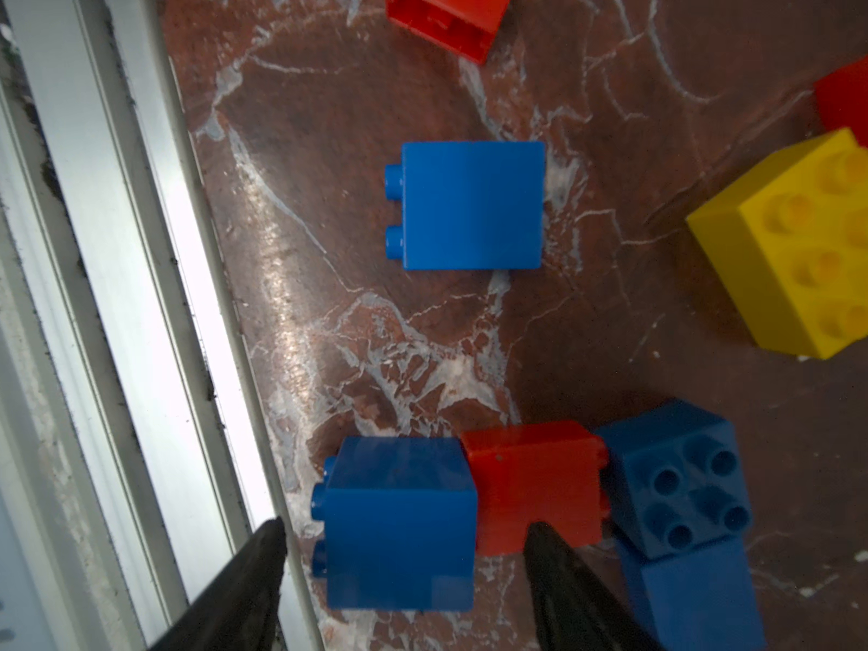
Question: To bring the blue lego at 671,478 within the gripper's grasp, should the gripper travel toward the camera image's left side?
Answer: No.

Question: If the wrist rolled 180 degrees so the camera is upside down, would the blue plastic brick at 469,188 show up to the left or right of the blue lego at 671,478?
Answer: Right.

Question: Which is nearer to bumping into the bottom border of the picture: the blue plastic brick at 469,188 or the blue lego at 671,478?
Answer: The blue lego.

